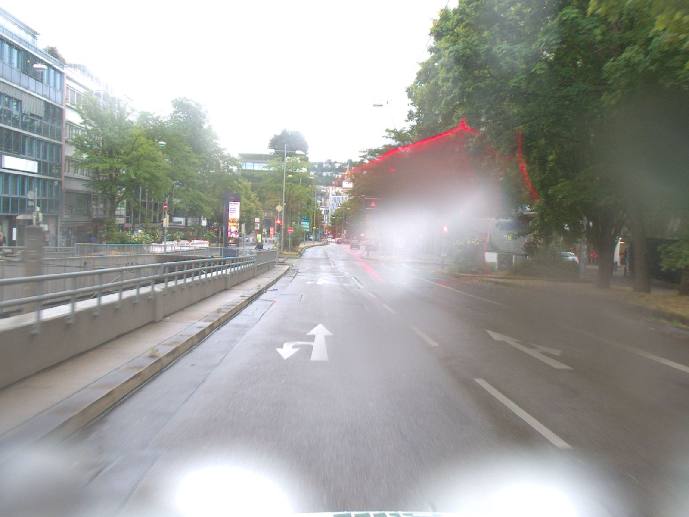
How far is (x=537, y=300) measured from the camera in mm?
22478

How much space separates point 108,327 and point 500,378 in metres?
5.34

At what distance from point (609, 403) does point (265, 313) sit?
9.84m

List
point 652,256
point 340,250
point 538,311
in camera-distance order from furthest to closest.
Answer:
point 340,250 > point 652,256 > point 538,311

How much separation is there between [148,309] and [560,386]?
7062mm

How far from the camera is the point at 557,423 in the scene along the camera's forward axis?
621 cm

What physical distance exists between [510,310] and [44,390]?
45.6ft

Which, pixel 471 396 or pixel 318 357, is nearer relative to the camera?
pixel 471 396

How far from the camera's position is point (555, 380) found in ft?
27.2

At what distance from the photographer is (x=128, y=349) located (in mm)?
9047

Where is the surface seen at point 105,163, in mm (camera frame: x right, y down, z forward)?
(-20645, -7769, 60182)

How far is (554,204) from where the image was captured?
2813 centimetres

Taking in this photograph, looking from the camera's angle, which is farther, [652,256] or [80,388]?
[652,256]

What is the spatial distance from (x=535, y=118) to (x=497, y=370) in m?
17.2

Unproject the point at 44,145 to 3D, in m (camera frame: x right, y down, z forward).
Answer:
(-25.28, -9.08, 58.75)

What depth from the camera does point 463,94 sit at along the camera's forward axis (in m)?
22.0

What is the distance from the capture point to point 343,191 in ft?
257

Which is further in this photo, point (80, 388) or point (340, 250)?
point (340, 250)

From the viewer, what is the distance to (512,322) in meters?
15.3

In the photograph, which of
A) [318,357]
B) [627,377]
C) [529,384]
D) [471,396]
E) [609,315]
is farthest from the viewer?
[609,315]

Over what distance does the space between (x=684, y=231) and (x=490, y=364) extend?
1041cm

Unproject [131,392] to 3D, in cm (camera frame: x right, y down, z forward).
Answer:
(-219, 132, 720)

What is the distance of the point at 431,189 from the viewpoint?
149 feet
